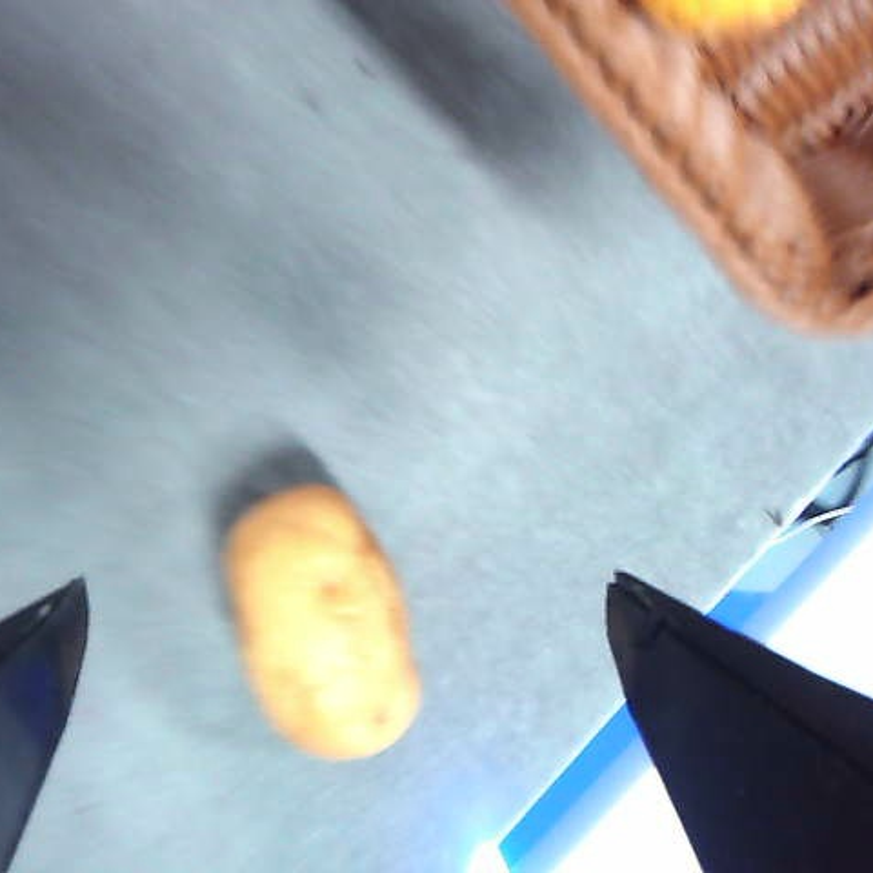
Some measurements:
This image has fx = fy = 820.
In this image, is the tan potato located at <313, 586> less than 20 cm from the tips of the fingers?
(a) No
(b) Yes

b

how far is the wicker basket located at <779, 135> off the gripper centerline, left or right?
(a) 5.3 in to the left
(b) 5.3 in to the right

b

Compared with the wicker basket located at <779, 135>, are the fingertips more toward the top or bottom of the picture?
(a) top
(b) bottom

b

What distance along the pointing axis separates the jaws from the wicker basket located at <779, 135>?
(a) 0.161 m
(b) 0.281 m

a

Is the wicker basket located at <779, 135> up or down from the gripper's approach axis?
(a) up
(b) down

a

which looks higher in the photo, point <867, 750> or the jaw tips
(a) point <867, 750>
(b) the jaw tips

b

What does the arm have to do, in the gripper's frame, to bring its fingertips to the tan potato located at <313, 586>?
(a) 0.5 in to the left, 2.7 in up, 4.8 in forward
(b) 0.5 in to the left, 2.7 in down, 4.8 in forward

b

